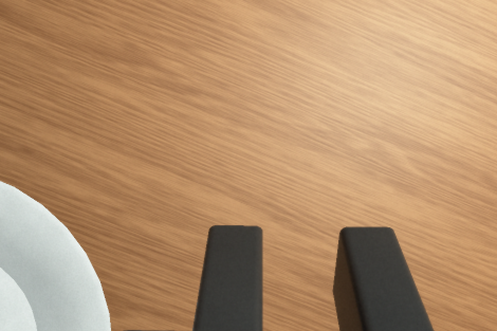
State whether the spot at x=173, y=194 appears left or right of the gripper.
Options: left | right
left
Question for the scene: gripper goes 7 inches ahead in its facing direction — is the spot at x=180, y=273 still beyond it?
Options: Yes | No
No
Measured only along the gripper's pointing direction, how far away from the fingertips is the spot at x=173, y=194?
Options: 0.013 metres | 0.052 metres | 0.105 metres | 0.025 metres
0.105 metres
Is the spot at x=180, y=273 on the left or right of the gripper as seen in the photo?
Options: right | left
left
